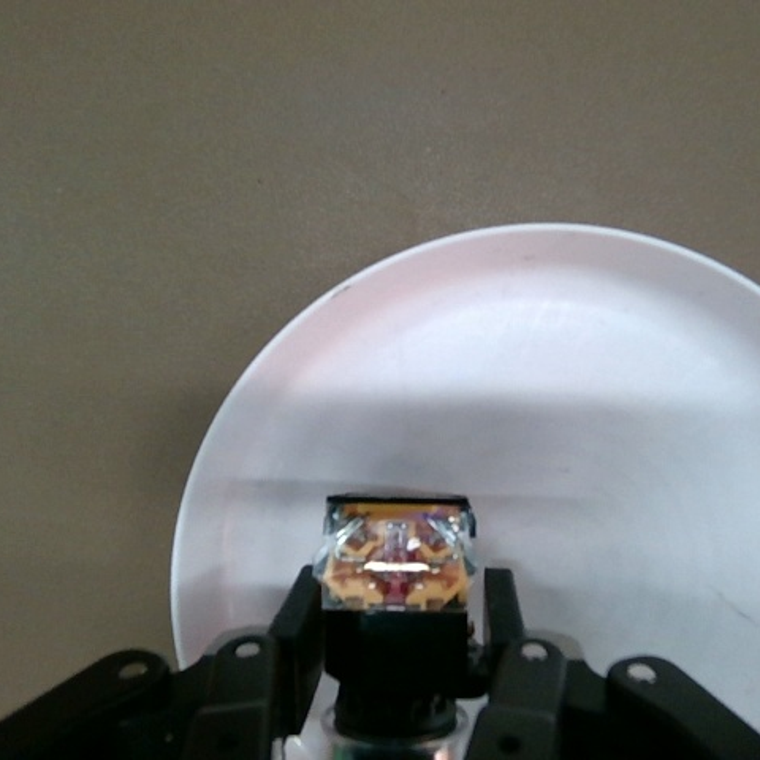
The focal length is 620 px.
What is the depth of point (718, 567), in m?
0.158
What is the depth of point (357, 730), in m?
0.132
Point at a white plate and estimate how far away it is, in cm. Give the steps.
Location: (684, 475)
Edge pixels: (543, 627), (604, 230)
Size in pixels = √((604 − 543)² + (627 − 230)²) = 402 px
Real size ≈ 10.3 cm
Depth = focal length × real size ÷ size in pixels = 620 × 10.3 ÷ 402 = 15.9 cm
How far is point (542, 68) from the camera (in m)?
0.160
